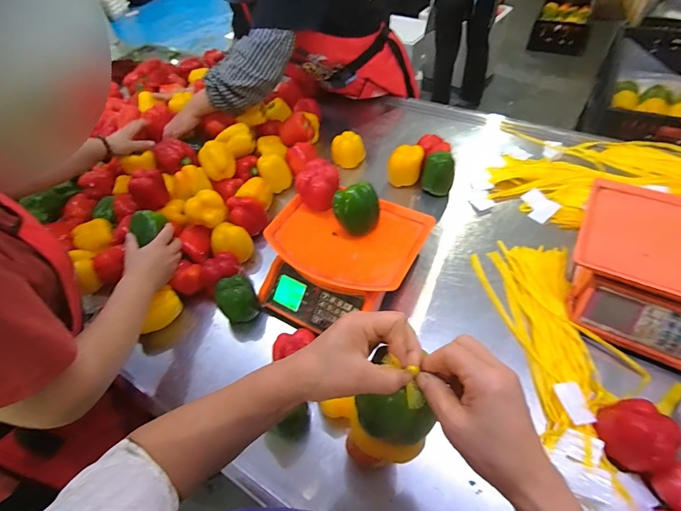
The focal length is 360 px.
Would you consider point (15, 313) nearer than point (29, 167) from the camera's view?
Yes

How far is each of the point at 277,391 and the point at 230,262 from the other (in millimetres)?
479

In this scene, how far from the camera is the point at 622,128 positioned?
1083mm

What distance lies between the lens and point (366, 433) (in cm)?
38.6

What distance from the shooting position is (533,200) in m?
0.844

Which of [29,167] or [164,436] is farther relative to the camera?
[29,167]

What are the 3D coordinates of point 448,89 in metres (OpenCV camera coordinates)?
(0.763, -1.177, 2.527)

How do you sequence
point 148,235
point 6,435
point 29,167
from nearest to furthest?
point 6,435, point 148,235, point 29,167

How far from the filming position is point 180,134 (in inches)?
39.75

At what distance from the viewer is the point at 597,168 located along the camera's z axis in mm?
882

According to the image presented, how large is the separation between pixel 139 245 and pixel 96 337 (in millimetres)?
233

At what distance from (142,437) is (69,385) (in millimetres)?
196

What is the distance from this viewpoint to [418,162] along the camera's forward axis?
877mm

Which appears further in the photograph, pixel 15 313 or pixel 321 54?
pixel 321 54

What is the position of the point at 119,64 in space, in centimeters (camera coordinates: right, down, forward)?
(-98.8, -85.4, 158.6)

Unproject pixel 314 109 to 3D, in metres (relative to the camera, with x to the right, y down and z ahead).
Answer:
(-0.084, -0.462, 1.126)

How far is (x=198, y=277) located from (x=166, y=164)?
0.376 meters

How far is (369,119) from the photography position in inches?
48.58

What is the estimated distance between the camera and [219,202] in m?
0.778

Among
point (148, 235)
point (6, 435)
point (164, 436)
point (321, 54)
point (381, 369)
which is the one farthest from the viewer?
point (321, 54)

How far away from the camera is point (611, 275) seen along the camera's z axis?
1.965 feet

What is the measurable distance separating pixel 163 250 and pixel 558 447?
749mm

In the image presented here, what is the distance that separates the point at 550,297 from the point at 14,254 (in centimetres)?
84.3
